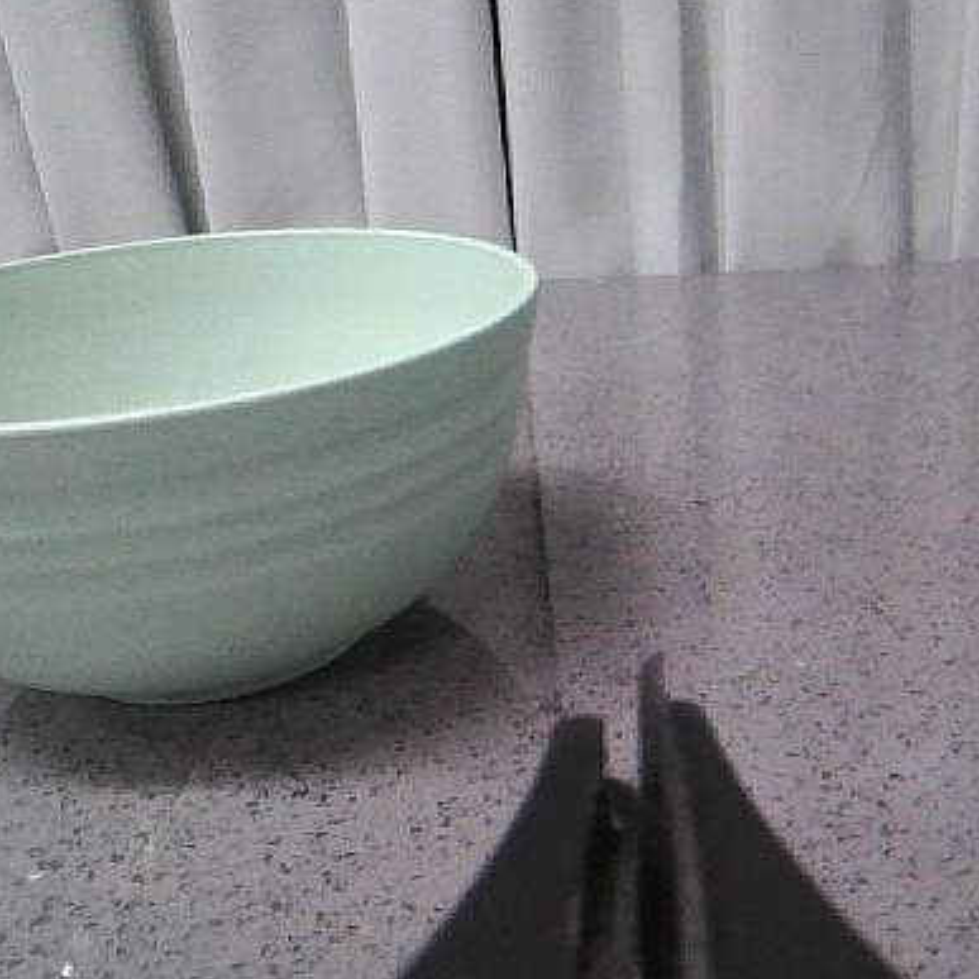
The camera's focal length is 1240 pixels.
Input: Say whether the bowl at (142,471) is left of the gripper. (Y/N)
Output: Y
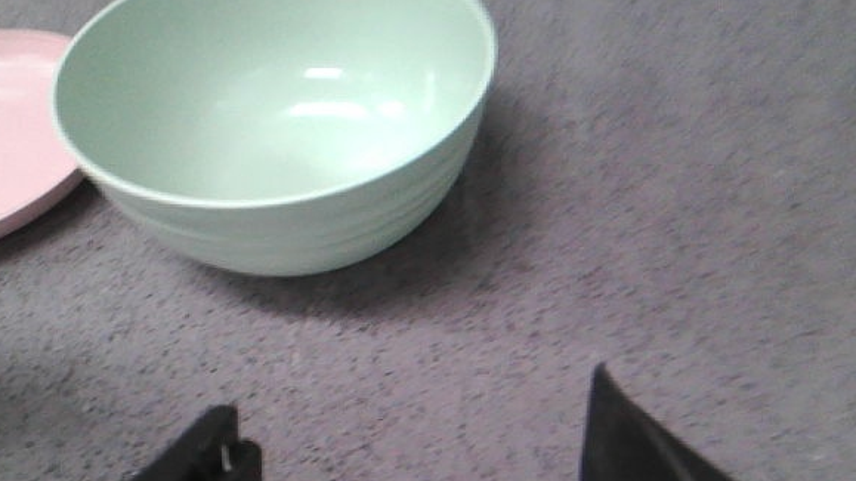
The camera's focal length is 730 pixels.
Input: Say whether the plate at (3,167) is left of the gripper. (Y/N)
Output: Y
